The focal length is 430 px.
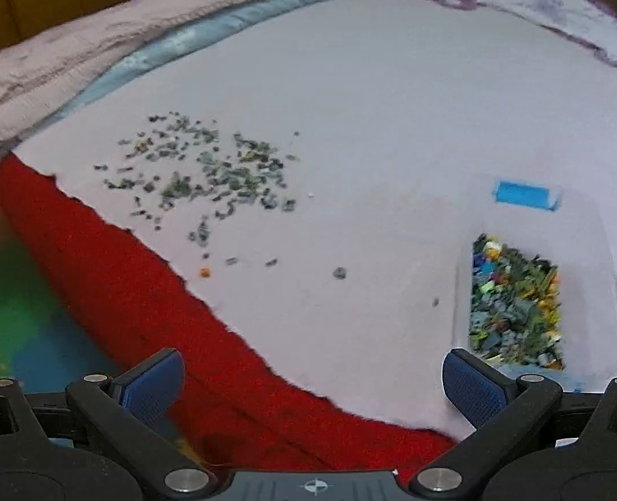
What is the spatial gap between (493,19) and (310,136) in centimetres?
110.3

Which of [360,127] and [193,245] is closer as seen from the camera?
[193,245]

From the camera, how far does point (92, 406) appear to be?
79 mm

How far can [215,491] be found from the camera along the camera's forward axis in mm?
58

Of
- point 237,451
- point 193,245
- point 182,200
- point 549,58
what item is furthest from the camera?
point 549,58

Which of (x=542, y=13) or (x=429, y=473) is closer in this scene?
(x=429, y=473)

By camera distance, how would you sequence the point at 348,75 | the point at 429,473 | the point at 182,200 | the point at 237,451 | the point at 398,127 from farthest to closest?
the point at 348,75, the point at 398,127, the point at 182,200, the point at 237,451, the point at 429,473

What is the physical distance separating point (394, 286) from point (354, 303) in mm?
63

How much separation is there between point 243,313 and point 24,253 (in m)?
1.194

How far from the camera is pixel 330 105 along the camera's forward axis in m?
0.912

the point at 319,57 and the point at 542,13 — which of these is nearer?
the point at 319,57

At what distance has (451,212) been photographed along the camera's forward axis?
2.215 ft

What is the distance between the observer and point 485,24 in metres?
1.316

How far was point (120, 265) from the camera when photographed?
2.042 ft

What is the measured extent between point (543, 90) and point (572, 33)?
65.8 centimetres

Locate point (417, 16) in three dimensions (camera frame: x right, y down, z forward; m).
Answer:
(0.394, -0.857, 1.365)

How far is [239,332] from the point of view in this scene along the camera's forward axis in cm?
54.6

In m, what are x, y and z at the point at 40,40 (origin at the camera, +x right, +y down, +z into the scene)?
(-0.842, -0.654, 1.030)

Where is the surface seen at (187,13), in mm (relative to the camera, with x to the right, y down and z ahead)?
(-386, -750, 1173)

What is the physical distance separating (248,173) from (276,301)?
0.917ft

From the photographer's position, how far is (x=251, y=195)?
715 millimetres

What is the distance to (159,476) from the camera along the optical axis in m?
0.060

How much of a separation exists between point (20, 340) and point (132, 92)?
0.814 m
